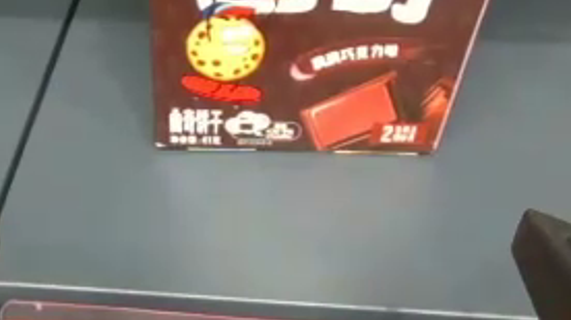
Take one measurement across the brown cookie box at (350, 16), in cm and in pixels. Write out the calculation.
True size ≈ 9.1 cm
Edges: (152, 16), (483, 16)
Size in pixels = 483 - 152 = 331 px
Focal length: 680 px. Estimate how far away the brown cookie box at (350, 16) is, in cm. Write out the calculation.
Depth = focal length × true size / size in pixels = 680 × 9.1 / 331 = 18.7 cm
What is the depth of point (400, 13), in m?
0.185
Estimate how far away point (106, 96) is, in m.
0.240
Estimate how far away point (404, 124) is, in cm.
21.4
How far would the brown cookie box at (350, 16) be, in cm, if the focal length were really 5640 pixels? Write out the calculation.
Depth = focal length × true size / size in pixels = 5640 × 9.1 / 331 = 155.1 cm
